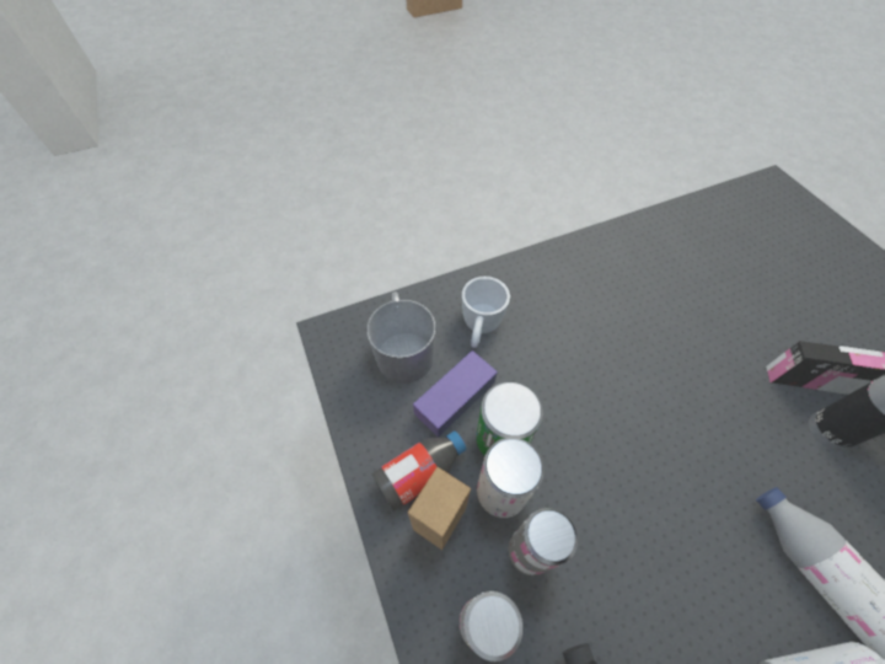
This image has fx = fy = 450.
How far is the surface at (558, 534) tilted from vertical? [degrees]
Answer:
90 degrees
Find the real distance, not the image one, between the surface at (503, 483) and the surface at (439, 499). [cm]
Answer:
7 cm
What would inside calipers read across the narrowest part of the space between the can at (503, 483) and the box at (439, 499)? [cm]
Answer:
2 cm
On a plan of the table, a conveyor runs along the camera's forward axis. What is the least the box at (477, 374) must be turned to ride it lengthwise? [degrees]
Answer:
45 degrees
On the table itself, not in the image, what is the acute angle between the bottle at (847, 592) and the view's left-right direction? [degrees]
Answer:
61 degrees
